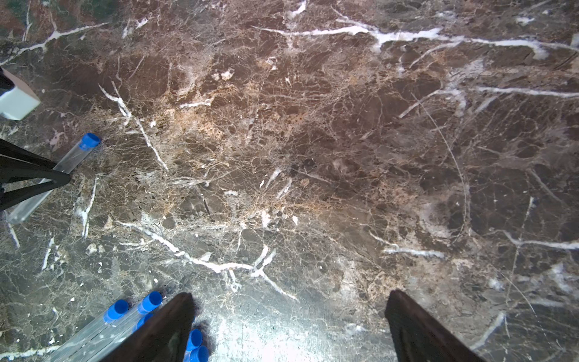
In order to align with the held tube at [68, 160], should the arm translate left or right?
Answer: left
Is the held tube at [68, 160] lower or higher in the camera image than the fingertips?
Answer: higher
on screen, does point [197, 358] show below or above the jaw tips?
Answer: below
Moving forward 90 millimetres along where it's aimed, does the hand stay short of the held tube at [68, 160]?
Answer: yes
